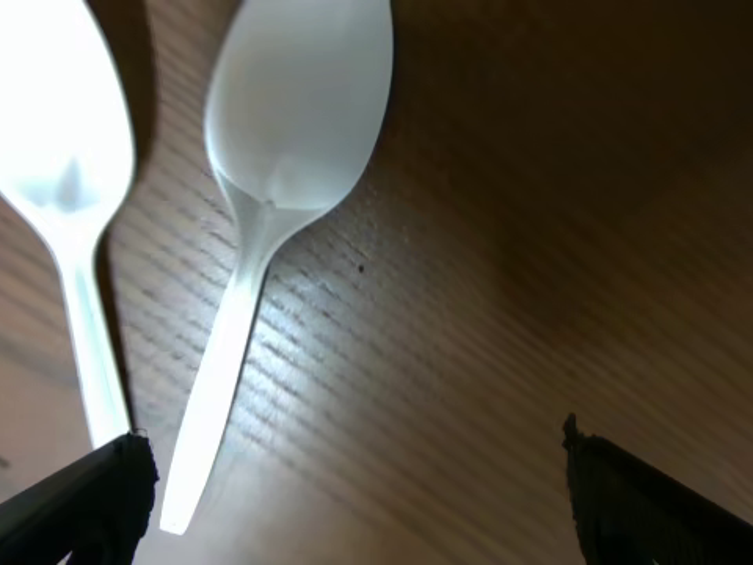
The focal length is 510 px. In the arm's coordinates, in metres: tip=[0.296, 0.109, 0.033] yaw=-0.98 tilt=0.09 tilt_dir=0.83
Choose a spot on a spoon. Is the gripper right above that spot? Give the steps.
Spoon: at (305, 68)
Going straight down, the gripper lands at: (356, 345)
Offset right in the image ~ -0.011 m
Offset up in the image ~ 0.069 m
Image right, in the arm's axes = (cos(yaw), sin(yaw)) = (cos(-0.98), sin(-0.98)) = (0.557, -0.830)
Image up, in the arm's axes = (-sin(yaw), cos(yaw)) = (0.830, 0.557)
Move = offset right * image right + offset up * image up = -0.011 * (0.557, -0.830) + 0.069 * (0.830, 0.557) = (0.051, 0.048) m
New position = tip + move = (0.296, 0.109) + (0.051, 0.048) = (0.347, 0.157) m
Length of the move = sqrt(0.051**2 + 0.048**2) = 0.070 m
Lined up (within 0.02 m)? 0.070 >= 0.02, so no
